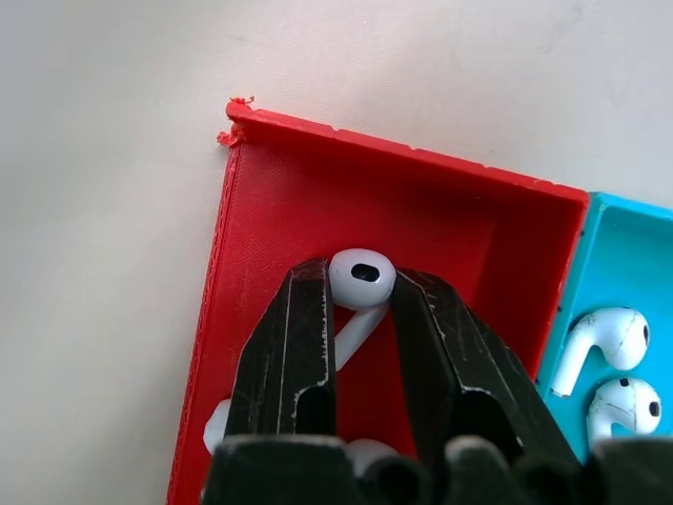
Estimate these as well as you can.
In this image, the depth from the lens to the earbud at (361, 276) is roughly 3.6 in.
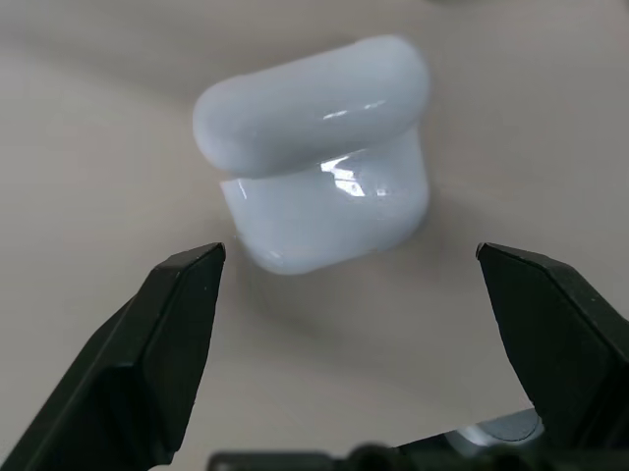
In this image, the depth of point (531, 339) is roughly 3.0 in.
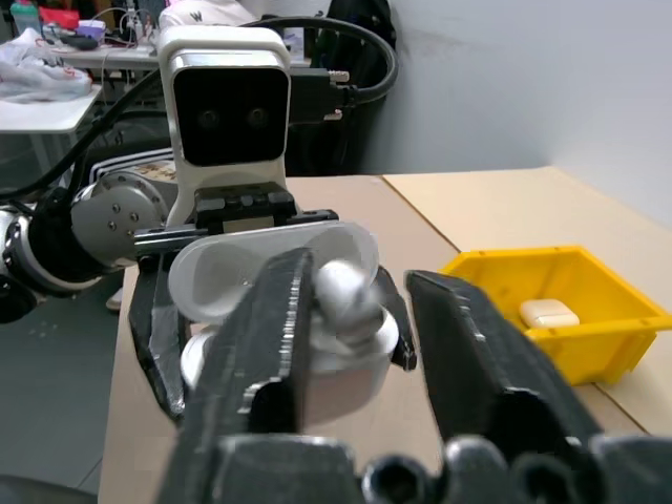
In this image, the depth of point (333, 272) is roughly 4.0 in.
